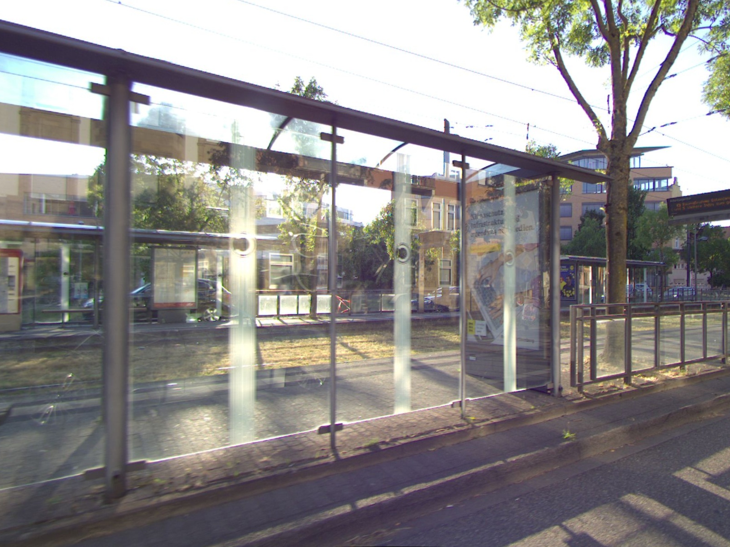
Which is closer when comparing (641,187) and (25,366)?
(25,366)

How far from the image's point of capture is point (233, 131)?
3034 mm

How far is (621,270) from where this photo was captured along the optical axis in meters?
6.33

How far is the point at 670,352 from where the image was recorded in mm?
7474

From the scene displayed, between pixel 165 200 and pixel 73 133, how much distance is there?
18117 mm

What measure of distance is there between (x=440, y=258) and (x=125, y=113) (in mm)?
17537

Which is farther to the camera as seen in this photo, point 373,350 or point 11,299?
point 11,299

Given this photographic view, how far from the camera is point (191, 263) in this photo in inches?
571

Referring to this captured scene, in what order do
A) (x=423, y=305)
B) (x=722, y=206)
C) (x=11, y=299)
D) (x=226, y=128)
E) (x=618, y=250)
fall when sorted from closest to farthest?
(x=226, y=128), (x=618, y=250), (x=722, y=206), (x=11, y=299), (x=423, y=305)

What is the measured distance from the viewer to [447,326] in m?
14.4

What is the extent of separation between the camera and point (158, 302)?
14.0 metres

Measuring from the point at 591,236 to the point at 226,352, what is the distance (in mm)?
41997

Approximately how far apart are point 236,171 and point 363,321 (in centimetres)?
1141

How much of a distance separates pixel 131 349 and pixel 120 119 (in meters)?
8.09

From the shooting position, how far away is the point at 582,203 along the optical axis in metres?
69.0

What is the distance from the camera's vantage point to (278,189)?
16428 mm

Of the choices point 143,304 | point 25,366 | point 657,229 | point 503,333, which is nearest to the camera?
point 503,333

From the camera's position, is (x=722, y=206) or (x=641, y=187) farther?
(x=641, y=187)

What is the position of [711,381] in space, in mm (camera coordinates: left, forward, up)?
(-4677, 5758, -1398)

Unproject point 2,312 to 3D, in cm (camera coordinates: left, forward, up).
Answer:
(893, 1171, -93)

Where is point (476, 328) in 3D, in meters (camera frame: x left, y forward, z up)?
(-1.41, 5.57, -0.67)

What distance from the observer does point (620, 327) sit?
6.22 meters

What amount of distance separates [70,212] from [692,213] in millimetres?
60553
